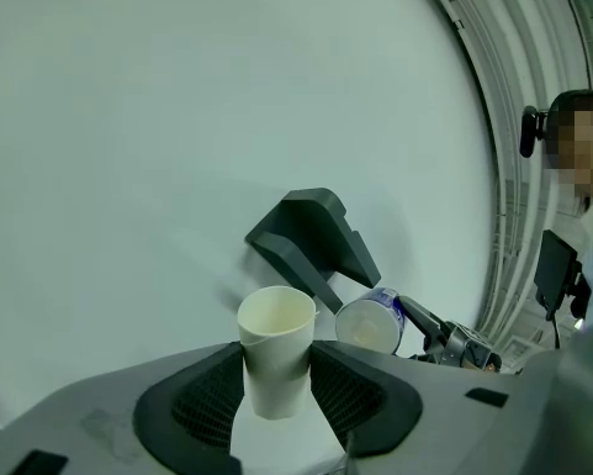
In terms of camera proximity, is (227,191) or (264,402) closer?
(264,402)

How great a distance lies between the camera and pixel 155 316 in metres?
0.20

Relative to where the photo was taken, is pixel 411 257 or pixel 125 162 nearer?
pixel 125 162

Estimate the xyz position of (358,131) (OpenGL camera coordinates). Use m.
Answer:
(0.115, 0.194, -0.316)

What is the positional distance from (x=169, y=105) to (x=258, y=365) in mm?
280

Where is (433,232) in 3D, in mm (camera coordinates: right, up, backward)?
(428, 21, -526)

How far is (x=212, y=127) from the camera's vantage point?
0.666 ft

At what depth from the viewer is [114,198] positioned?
0.516 feet

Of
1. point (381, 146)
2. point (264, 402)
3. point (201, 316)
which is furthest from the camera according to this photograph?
point (381, 146)

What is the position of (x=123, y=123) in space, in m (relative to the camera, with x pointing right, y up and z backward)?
(-0.197, 0.141, -0.148)

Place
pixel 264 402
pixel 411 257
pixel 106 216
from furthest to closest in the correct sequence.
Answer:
pixel 411 257 → pixel 106 216 → pixel 264 402

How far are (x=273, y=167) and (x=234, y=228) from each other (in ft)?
0.33

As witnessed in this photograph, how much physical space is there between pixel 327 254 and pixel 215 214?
0.19 m

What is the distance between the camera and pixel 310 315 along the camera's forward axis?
8.9cm

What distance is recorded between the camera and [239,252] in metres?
0.25

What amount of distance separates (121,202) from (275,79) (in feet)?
0.88

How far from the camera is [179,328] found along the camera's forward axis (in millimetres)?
218

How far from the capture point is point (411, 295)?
519mm

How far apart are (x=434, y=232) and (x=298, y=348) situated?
0.63 m

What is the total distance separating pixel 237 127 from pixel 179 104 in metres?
0.08

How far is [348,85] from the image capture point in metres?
0.29

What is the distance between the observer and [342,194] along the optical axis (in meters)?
0.32

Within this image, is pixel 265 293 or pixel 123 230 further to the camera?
pixel 123 230
